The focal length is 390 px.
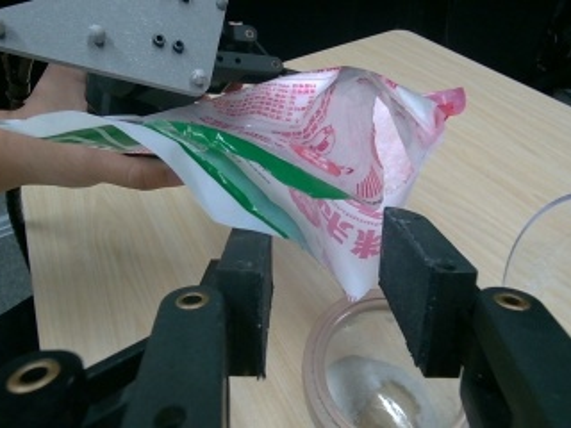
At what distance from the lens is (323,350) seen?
0.581ft

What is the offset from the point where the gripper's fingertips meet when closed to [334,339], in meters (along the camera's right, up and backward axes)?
(0.013, -0.055, -0.076)

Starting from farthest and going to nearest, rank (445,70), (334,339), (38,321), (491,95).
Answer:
(445,70), (491,95), (38,321), (334,339)

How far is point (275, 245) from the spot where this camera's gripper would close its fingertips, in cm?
22.8

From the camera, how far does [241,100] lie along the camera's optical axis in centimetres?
19.9

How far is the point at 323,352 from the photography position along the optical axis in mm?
177

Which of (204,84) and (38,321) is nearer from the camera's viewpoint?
(204,84)

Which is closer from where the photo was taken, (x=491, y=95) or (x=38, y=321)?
(x=38, y=321)

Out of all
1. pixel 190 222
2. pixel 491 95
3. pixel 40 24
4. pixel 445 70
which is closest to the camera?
pixel 40 24

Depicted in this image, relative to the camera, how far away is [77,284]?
322mm

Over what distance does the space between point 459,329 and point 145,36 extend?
0.448 ft

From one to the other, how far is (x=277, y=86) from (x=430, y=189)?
0.23 m

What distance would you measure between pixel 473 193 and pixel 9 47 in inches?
14.30

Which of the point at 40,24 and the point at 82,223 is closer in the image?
the point at 40,24

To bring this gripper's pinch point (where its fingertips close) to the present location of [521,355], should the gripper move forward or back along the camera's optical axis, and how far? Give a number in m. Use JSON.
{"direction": "back", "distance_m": 0.057}

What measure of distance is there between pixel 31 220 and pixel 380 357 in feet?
1.15

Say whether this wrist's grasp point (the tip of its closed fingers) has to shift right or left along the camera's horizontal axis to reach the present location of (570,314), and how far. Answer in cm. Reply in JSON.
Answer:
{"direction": "right", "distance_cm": 19.6}

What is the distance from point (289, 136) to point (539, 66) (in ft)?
5.89

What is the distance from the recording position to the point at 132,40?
0.450ft

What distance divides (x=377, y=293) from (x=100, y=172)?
0.16 meters

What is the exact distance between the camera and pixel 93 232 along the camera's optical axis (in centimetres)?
36.0

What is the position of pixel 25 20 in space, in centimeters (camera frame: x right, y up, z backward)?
(-8.1, 6.1, -12.3)

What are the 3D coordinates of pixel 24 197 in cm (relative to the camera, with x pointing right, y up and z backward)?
(-26.8, 1.7, -40.1)

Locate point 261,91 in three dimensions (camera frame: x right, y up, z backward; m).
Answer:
(-0.012, 0.062, -0.197)

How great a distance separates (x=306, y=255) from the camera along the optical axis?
12.92 inches

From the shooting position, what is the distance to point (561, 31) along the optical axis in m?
1.50

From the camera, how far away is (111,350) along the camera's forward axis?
0.28 metres
